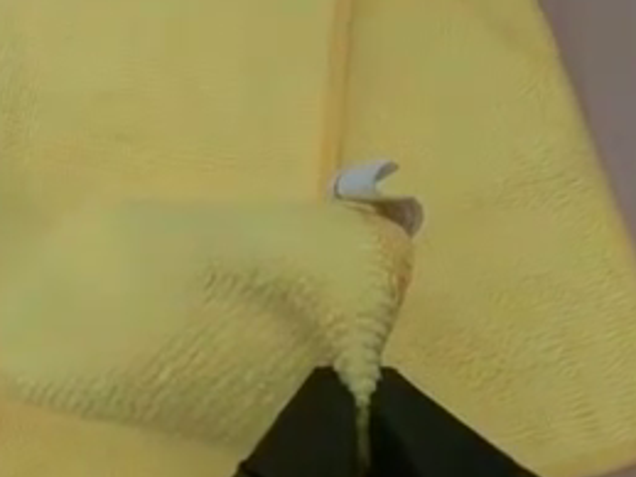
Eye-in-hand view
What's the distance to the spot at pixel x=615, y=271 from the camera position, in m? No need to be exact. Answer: Estimated at 0.23m.
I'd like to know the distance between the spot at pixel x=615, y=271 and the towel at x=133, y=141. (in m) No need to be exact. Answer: I get 0.14m.
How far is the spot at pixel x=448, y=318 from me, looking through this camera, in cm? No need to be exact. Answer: Depth: 21cm.
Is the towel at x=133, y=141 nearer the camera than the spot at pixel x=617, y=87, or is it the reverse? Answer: The towel at x=133, y=141 is closer to the camera.
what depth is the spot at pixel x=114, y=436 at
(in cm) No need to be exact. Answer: The spot at pixel x=114, y=436 sits about 18cm away.
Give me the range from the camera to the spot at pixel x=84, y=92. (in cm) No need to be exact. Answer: Approximately 21cm.
